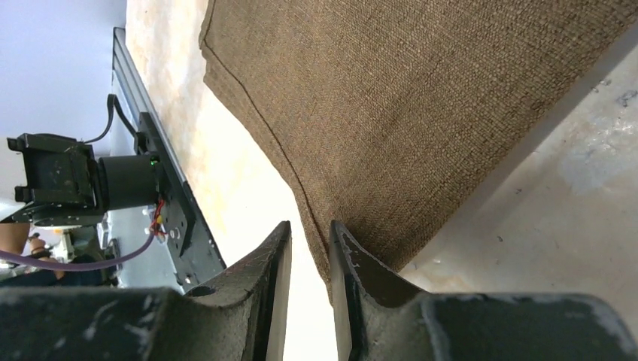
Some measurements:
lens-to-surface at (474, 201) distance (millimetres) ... 119
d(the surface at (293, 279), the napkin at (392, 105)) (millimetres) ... 135
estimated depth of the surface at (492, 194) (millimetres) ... 114
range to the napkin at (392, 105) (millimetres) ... 137
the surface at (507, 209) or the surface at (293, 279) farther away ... surface at (293, 279)
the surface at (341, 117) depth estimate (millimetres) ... 162
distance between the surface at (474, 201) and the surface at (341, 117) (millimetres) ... 74
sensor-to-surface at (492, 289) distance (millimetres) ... 118
